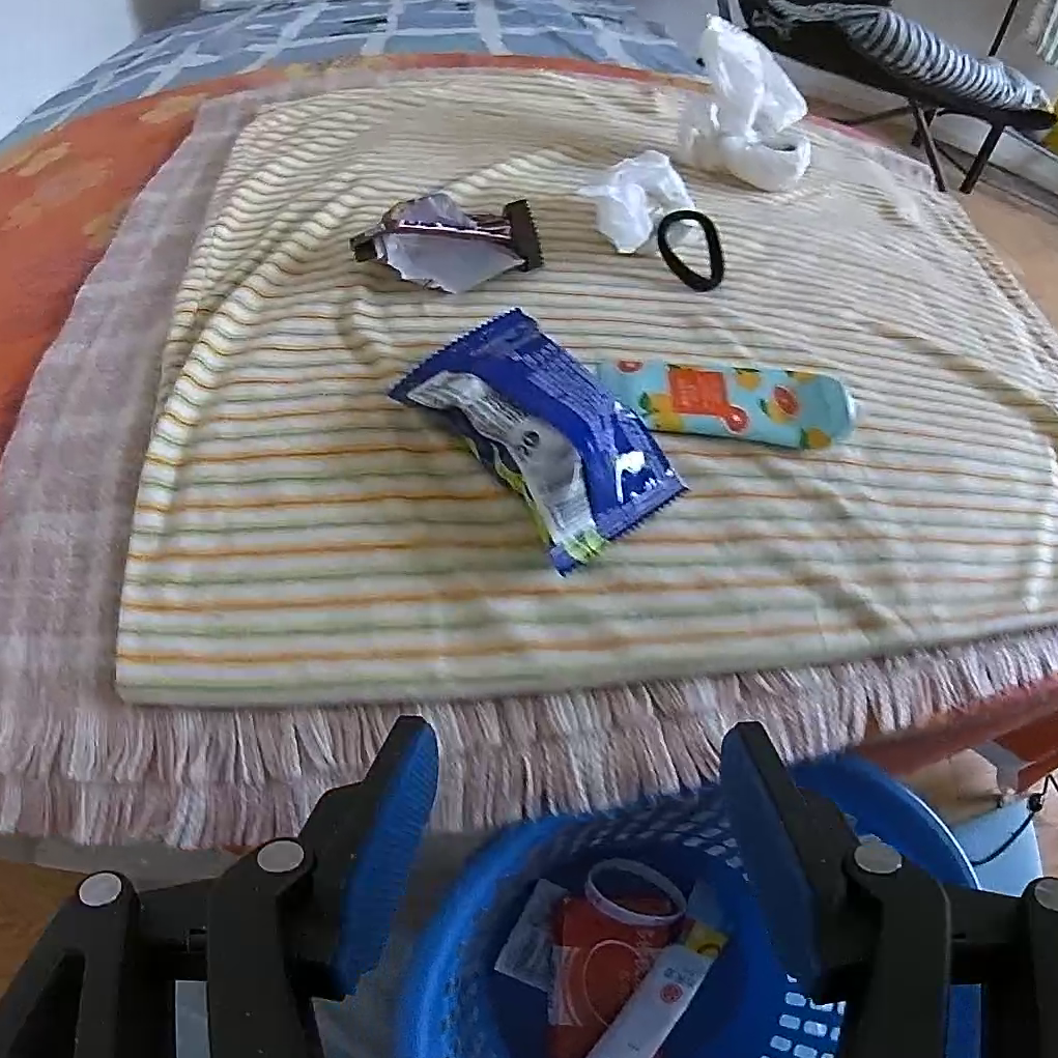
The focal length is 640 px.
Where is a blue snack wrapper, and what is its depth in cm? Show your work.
Position in the image: (506, 387)
Edges: (498, 477), (597, 382)
Span in the image = √((597 - 498)² + (477 - 382)²) = 137 px
Physical span ≈ 4.7 cm
Distance from the camera = focal length · physical span / span in the image = 640 · 4.7 / 137 = 22.0 cm
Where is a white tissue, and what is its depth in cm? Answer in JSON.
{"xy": [747, 134], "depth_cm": 31.9}
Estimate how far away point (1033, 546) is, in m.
0.248
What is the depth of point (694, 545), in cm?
21.4
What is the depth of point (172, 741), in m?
0.159
